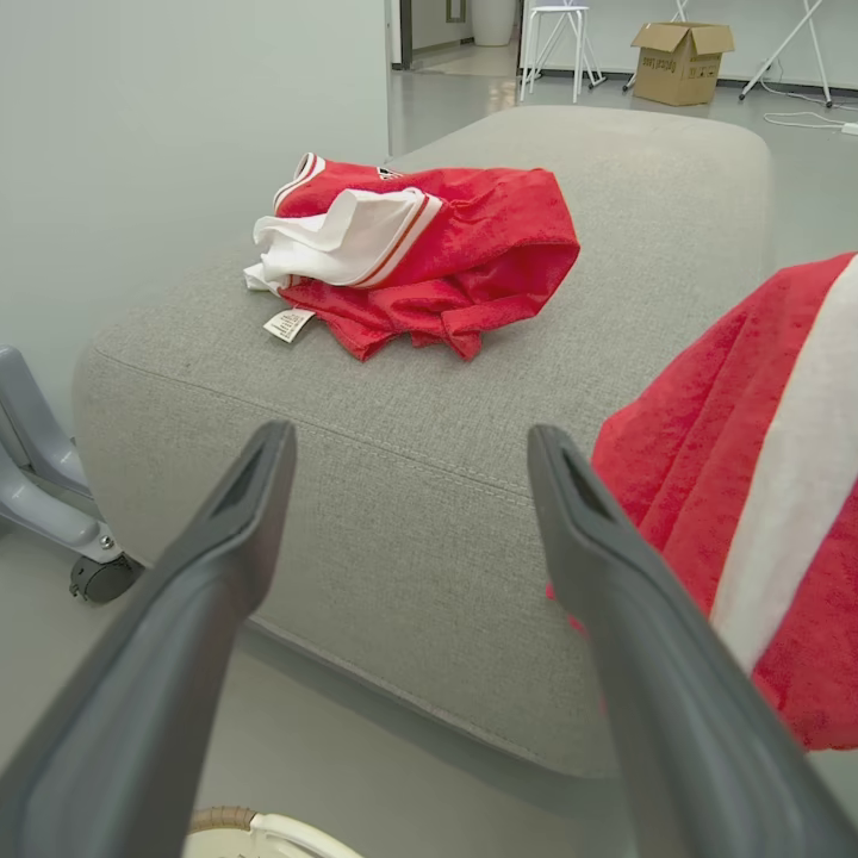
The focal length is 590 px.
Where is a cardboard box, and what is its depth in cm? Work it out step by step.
Location: (679, 60)
Opposite edges: (638, 59), (720, 68)
Apparent span = sqrt((720 - 638)^2 + (68 - 59)^2) = 82 px
Actual span ≈ 39.5 cm
Distance from the camera = focal length * actual span / apparent span = 590 * 39.5 / 82 = 284.2 cm
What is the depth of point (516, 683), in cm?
37.0
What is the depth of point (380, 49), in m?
1.19
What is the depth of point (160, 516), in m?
0.48
